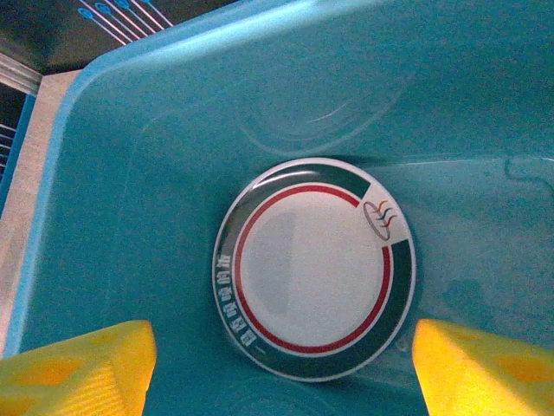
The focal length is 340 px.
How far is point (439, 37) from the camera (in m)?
0.15
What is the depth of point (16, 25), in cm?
50.2
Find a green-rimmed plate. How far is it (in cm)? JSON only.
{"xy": [313, 267], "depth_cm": 28.4}
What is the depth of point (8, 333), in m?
0.19
